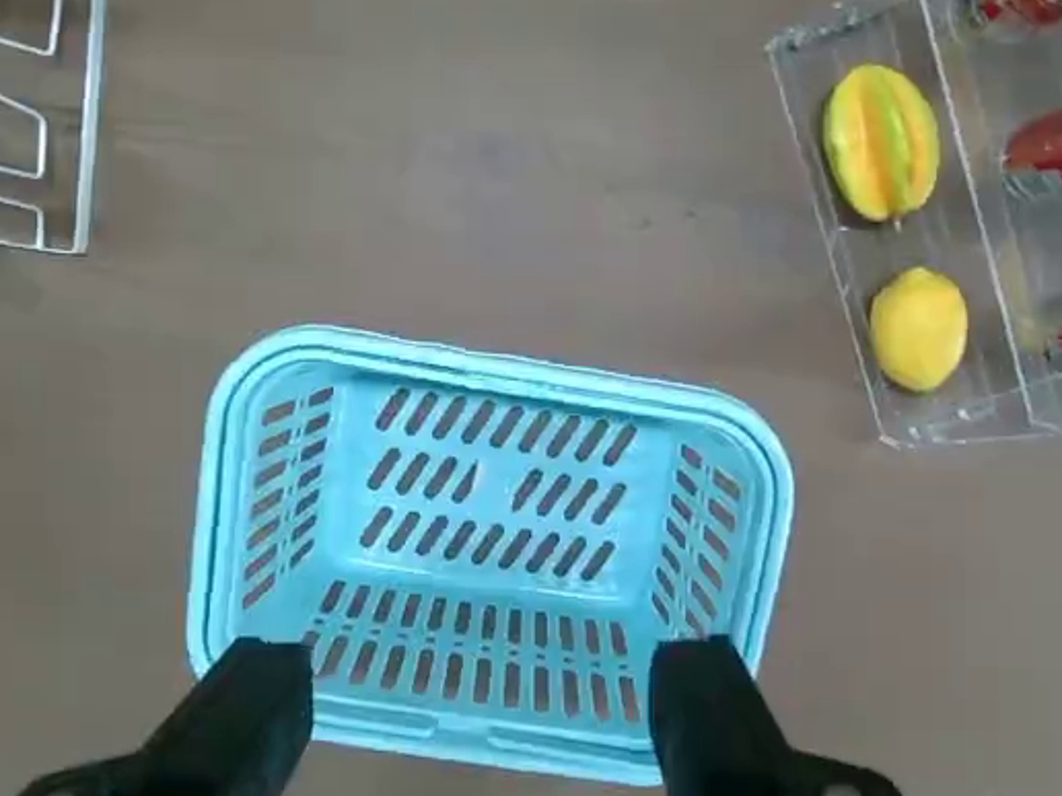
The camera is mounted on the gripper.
- From end to end, how long is the larger yellow fruit (inches)?
- The span of the larger yellow fruit along its longest direction is 4.0 in.
- teleop here, will the larger yellow fruit fit between the pads at 1 in open? Reply YES or NO.
- NO
- At what distance from the camera does the larger yellow fruit appear (inches)?
- The photo places the larger yellow fruit at a depth of 20.6 in.
